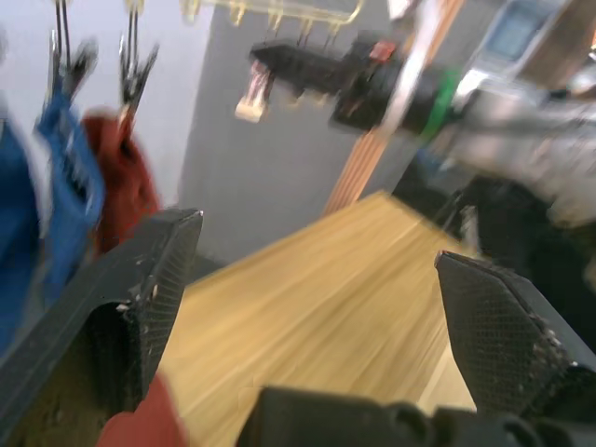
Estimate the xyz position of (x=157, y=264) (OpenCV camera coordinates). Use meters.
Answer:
(-0.027, 0.008, 0.069)

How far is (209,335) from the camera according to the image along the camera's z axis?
0.359 m

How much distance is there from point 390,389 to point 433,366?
59 mm

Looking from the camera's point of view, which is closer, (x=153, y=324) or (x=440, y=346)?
(x=153, y=324)

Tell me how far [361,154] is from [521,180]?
37.0 centimetres

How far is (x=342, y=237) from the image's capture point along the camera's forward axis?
1.777ft

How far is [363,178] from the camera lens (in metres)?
0.618

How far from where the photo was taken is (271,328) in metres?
0.380

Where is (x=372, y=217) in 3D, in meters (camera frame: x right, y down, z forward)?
(0.123, -0.008, 0.606)

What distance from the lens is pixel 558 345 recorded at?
0.206 feet

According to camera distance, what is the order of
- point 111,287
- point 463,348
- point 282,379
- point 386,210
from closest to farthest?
point 111,287 → point 463,348 → point 282,379 → point 386,210

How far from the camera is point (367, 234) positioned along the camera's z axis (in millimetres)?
558

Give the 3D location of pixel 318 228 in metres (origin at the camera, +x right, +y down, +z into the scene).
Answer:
(0.029, 0.009, 0.550)

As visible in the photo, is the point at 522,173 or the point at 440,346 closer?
the point at 522,173

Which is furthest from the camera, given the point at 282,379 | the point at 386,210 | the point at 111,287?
the point at 386,210

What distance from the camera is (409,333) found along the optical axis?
1.308 feet

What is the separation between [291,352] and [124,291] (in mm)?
318

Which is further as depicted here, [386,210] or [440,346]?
[386,210]

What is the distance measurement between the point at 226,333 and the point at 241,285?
0.239 ft

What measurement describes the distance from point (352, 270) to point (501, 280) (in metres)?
0.404

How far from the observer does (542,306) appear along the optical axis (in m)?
0.071

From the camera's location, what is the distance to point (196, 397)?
0.305m

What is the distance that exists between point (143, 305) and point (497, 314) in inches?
2.81
